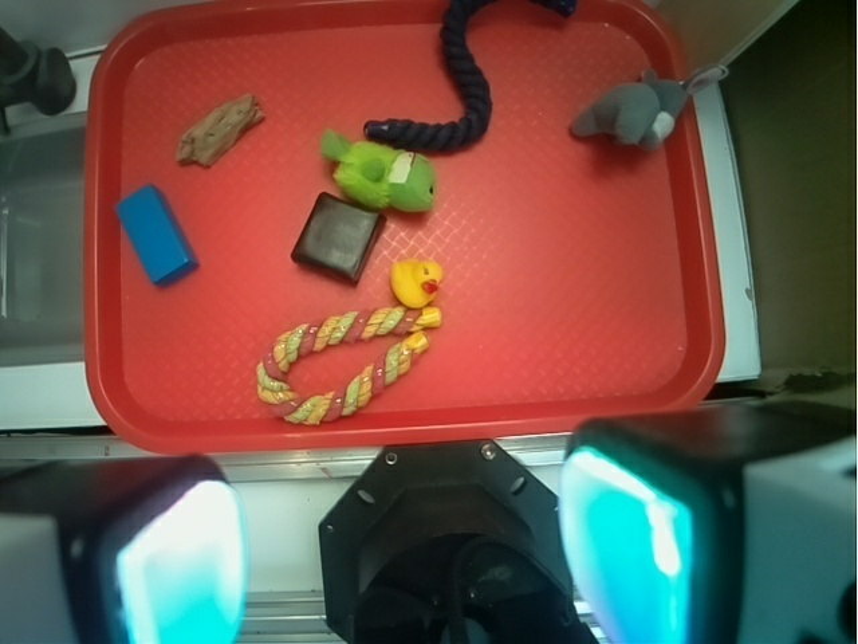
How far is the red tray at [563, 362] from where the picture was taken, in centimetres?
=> Around 29.1 cm.
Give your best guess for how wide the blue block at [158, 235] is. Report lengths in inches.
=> 1.3 in, roughly.
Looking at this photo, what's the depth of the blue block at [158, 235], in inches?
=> 11.0 in.
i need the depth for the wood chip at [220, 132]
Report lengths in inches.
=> I'd say 11.2 in.
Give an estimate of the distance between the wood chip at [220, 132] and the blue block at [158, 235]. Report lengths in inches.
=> I get 3.1 in.
